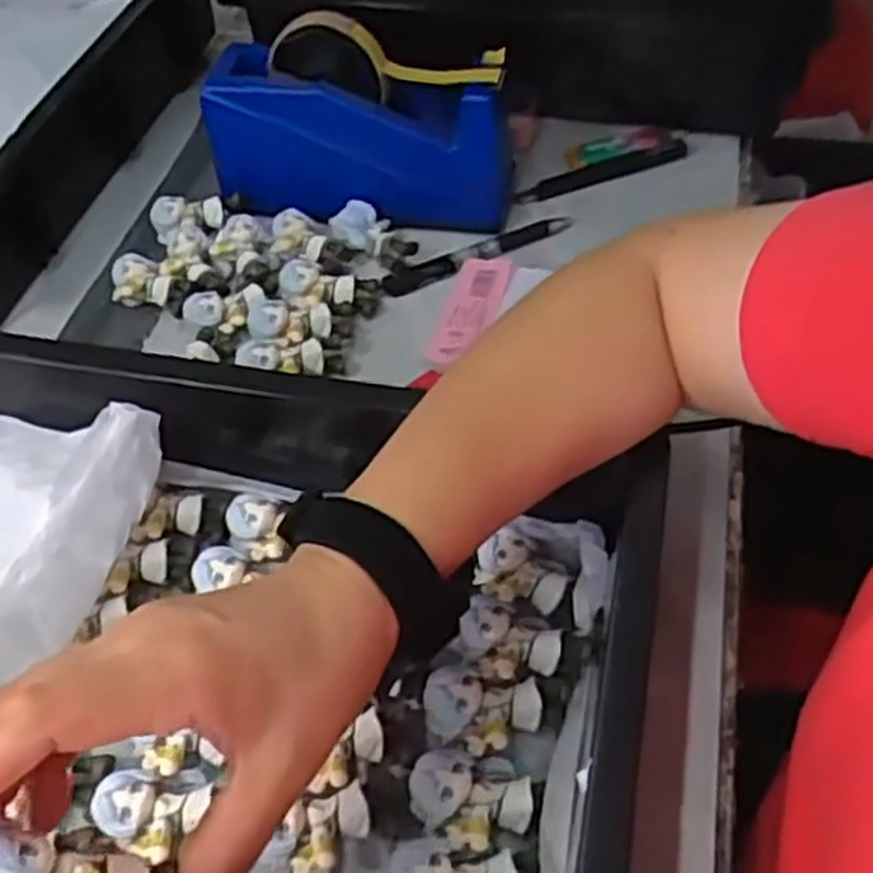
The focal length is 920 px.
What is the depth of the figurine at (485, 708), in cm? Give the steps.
Edge pixels: (422, 704), (561, 721)
Actual size across the view ≈ 6.2 cm
Size in the image = sqrt((561 - 422)^2 + (721 - 704)^2) = 140 px
Depth = focal length * actual size / size in the image = 920 * 6.2 / 140 = 40.7 cm
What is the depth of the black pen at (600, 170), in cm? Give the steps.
Edge pixels: (513, 199), (687, 145)
Actual size across the view ≈ 12.4 cm
Size in the image = sqrt((687 - 513)^2 + (199 - 145)^2) = 182 px
Depth = focal length * actual size / size in the image = 920 * 12.4 / 182 = 62.7 cm
